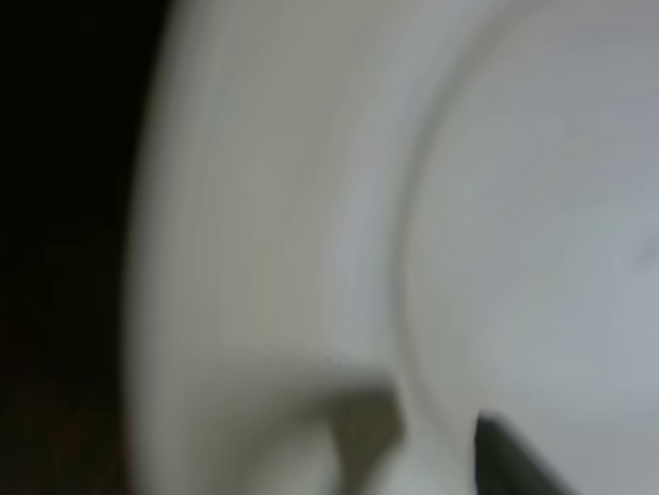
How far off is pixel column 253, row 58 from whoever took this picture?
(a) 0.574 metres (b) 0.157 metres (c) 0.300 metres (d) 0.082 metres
(d) 0.082 metres
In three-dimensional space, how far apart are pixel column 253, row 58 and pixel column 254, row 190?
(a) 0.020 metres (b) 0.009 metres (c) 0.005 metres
(a) 0.020 metres
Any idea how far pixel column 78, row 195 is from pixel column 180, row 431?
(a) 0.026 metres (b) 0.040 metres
(b) 0.040 metres
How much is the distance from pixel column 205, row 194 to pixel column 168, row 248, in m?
0.010 metres.
